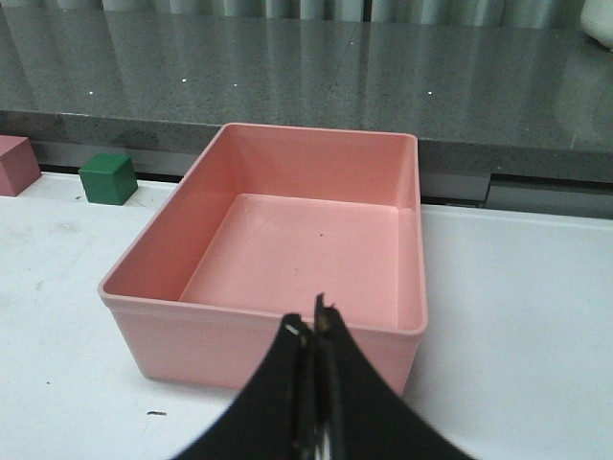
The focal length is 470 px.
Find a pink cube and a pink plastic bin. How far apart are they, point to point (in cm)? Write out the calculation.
Pink cube: at (20, 170), depth ≈ 64.9 cm
Pink plastic bin: at (285, 215), depth ≈ 60.0 cm
Difference across the image ≈ 36.9 cm
Depth difference = 64.9 - 60.0 = 4.9 cm
Distance = sqrt(difference across the image^2 + depth difference^2) = sqrt(36.9^2 + 4.9^2) = 37.2 cm
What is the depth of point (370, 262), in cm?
52.6
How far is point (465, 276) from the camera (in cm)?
51.0
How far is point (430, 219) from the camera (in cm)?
59.8
